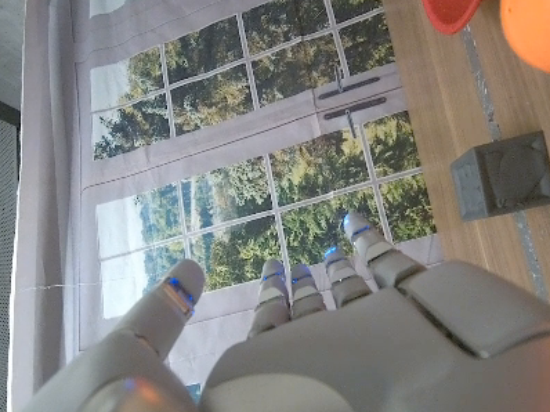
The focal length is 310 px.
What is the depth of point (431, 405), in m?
0.054
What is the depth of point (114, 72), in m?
0.767
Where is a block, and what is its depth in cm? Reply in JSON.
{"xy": [502, 174], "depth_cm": 25.2}
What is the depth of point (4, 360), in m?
1.204
